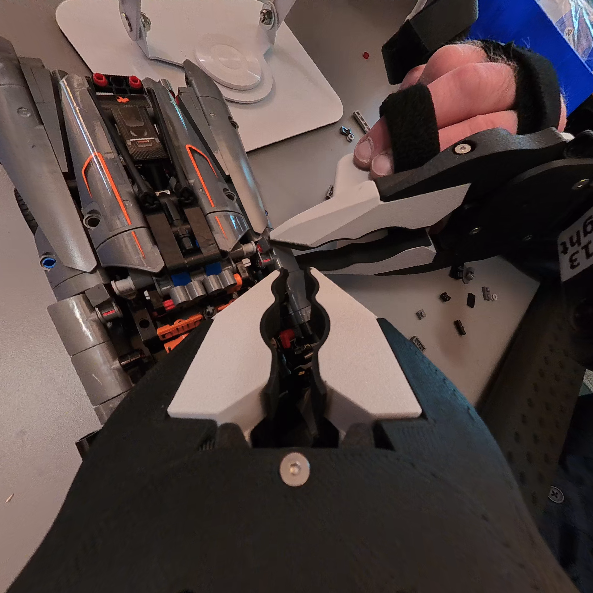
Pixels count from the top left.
Prompt: is the point at <96, 228> nearer to camera compared to the point at <501, 428>
(yes/no)
Response: yes

Prompt: Given the point at <380, 123> and the point at <304, 145>, return the one closer to the camera.
Response: Depth-wise, of the point at <380, 123> and the point at <304, 145>, the nearer is the point at <380, 123>.

Prompt: Estimate how far the point at <13, 93> lies from the point at <304, 145> in the physical scene.
Response: The real-world distance between the point at <304, 145> and the point at <13, 93> is approximately 21.0 centimetres.

Prompt: At what distance from the camera does the point at <13, 93> appear?
Response: The camera is separated from the point at <13, 93> by 10.8 centimetres.

